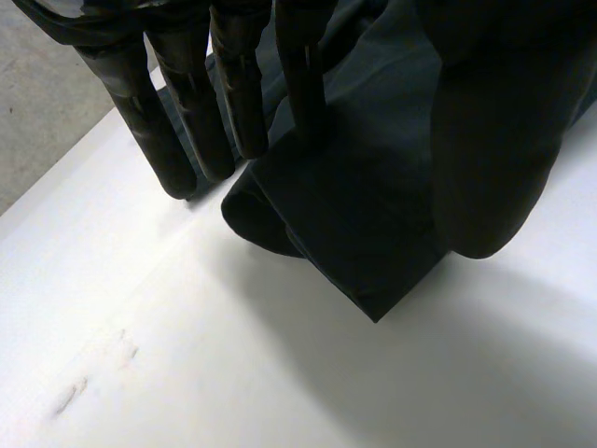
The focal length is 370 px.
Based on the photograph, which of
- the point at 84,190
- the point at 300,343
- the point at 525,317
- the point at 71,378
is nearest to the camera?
the point at 525,317

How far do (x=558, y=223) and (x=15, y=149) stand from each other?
0.76 metres

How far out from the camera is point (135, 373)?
7.95 inches

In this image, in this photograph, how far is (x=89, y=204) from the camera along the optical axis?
1.313 feet

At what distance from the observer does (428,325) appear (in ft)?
0.49

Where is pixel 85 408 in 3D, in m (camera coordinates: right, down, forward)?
(-0.121, 0.103, 0.205)

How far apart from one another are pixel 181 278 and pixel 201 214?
54 mm

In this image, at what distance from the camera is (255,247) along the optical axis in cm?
21.9

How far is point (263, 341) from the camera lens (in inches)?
6.93

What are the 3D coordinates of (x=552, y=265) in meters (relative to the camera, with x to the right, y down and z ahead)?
(0.103, 0.016, 0.148)

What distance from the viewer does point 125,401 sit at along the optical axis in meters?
0.19

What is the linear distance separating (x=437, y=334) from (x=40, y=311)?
1.044ft

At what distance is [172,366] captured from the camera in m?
0.19

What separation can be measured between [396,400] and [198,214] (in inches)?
7.41

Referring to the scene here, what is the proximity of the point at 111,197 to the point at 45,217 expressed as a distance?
0.16 m

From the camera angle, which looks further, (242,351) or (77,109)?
(77,109)

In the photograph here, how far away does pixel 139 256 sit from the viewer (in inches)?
10.81

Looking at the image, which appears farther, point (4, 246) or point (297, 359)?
point (4, 246)

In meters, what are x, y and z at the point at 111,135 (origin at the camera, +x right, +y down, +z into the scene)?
(-0.282, -0.137, 0.545)

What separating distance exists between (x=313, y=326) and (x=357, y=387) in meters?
0.04

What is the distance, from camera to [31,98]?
609 mm

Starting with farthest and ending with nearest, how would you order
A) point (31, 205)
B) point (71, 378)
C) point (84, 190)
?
point (31, 205), point (84, 190), point (71, 378)

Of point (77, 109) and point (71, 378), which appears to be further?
point (77, 109)
